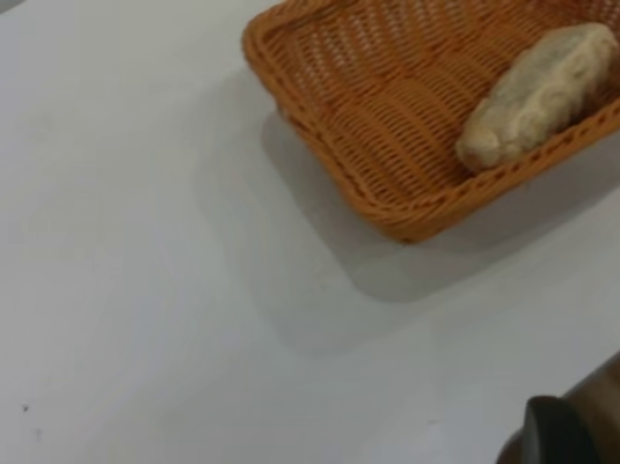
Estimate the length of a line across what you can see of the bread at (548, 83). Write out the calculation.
Physical size ≈ 13.7 cm
Endpoints: (474, 171), (600, 24)
Size in the image = √((600 - 474)² + (171 - 24)²) = 194 px
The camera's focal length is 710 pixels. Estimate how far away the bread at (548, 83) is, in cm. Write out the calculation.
Distance = focal length × physical size / size in the image = 710 × 13.7 / 194 = 50.1 cm
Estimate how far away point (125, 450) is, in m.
0.447
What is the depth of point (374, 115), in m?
0.530
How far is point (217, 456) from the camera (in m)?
0.440
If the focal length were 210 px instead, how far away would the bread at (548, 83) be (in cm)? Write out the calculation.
Distance = focal length × physical size / size in the image = 210 × 13.7 / 194 = 14.8 cm
